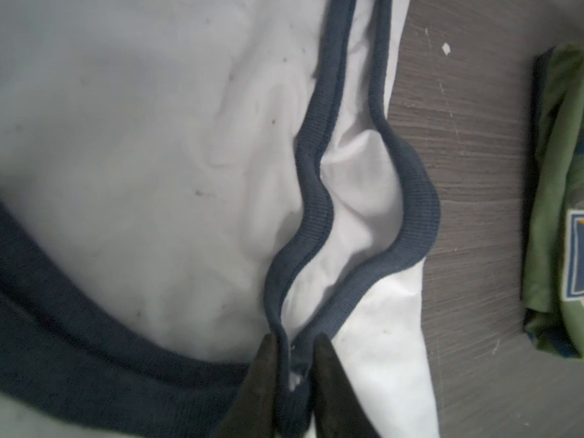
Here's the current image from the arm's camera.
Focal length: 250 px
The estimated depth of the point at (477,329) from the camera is 18.6 cm.
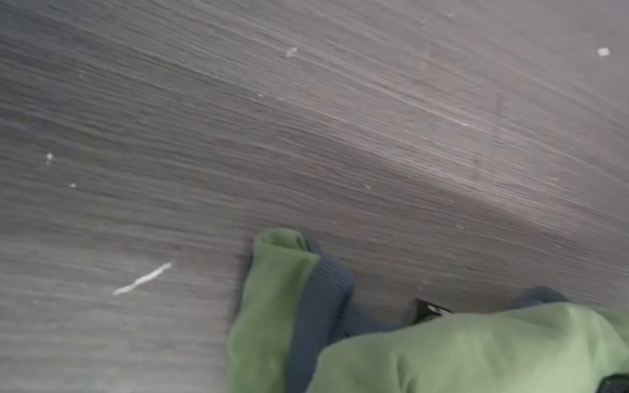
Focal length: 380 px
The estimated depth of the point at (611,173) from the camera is 27.2 cm.
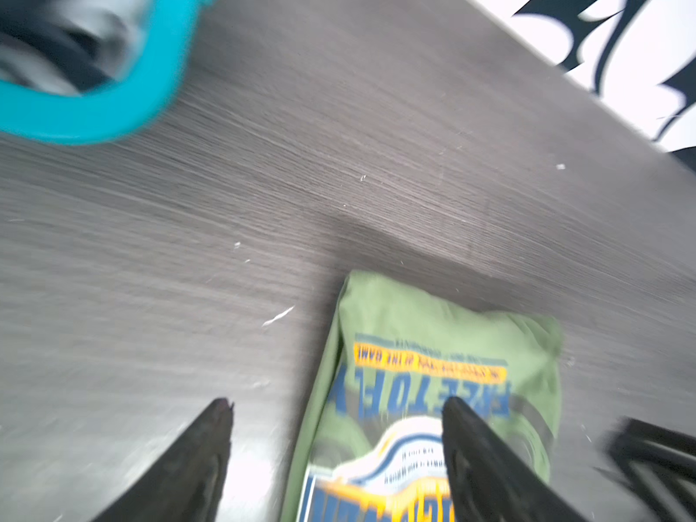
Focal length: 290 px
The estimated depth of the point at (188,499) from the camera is 7.1 cm.
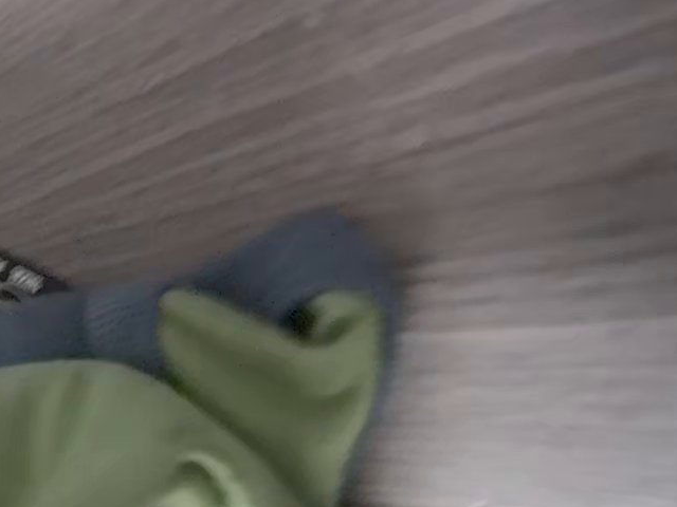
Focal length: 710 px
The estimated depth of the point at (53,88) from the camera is 15.8 cm.
